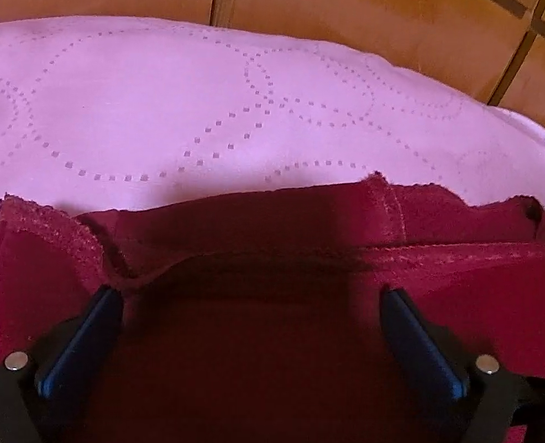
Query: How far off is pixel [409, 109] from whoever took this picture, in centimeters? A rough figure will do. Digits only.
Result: 24
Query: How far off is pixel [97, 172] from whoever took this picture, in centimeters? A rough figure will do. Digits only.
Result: 16
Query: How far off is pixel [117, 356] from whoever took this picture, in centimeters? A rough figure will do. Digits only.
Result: 9
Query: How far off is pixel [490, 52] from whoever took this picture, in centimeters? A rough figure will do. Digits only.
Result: 32
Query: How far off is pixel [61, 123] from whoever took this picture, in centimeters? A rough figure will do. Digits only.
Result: 16
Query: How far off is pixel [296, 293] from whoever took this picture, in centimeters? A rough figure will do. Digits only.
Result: 12
